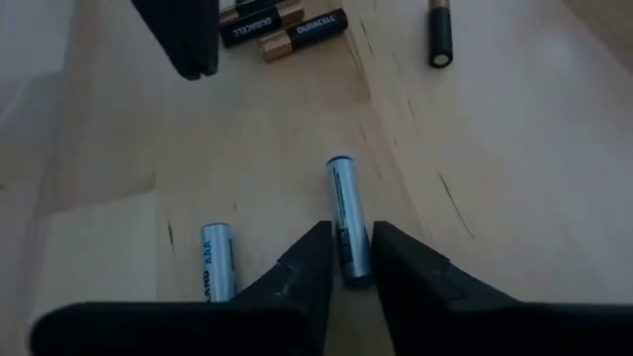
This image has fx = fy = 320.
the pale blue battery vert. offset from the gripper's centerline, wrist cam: up by 0.9 cm
